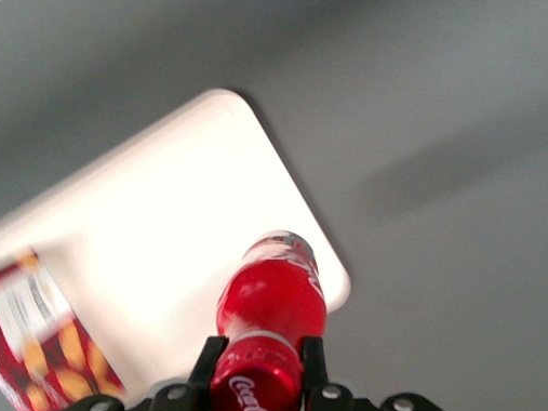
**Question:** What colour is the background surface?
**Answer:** Grey

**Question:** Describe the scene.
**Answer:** A black gripper at the bottom edge holds a red bottle with white lettering. Behind it is a pale, brightly lit tray-like surface with rounded corners, and a dark red packet with pictures of golden-brown pieces of food lies at the left. The surrounding surface is plain grey with soft shadows.

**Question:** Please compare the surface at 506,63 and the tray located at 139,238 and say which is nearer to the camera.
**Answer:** the surface at 506,63

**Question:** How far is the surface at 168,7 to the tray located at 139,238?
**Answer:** 0.237 m

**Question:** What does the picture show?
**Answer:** A black gripper holds a red Coca-Cola bottle over a pale tray-like surface with a snack-like packet on it.

